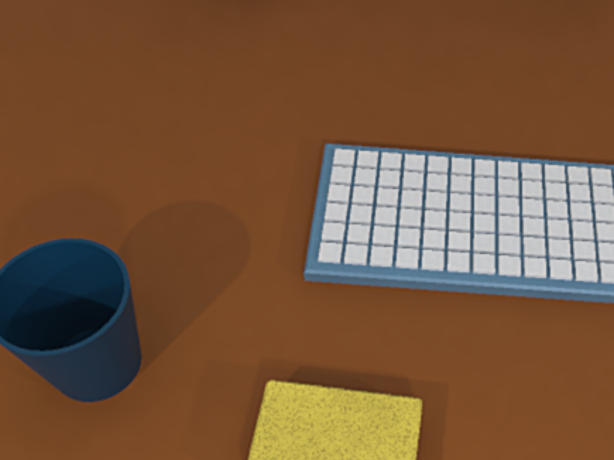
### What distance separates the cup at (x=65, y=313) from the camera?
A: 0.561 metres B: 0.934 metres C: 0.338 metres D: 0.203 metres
A: 0.561 metres

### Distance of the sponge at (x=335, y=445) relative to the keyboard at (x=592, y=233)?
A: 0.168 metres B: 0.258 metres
B: 0.258 metres

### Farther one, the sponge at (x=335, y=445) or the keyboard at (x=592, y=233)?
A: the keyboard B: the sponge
A: the keyboard

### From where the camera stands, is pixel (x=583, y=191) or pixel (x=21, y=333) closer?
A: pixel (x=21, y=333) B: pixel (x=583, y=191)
A: pixel (x=21, y=333)

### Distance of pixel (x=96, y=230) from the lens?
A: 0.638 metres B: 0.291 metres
A: 0.638 metres

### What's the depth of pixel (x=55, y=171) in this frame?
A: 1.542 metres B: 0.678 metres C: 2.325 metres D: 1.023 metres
B: 0.678 metres

